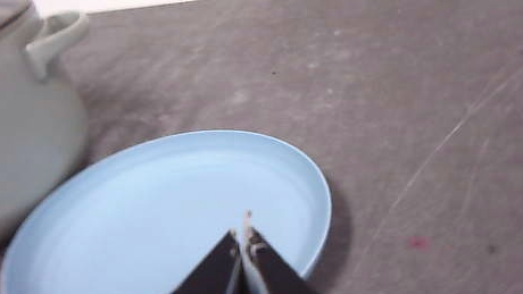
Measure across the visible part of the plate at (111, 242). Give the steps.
Physical span ~ 19.9 cm
Edge pixels: (1, 280), (323, 177)
Span in the image = sqrt((323 - 1)**2 + (280 - 177)**2) = 338 px
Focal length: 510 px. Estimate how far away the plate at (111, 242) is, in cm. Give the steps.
Distance = focal length * physical span / span in the image = 510 * 19.9 / 338 = 30.0 cm
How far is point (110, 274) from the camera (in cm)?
30.9
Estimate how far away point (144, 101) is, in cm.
52.3
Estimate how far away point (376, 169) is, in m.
0.353
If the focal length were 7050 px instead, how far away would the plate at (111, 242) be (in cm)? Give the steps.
Distance = focal length * physical span / span in the image = 7050 * 19.9 / 338 = 415.1 cm
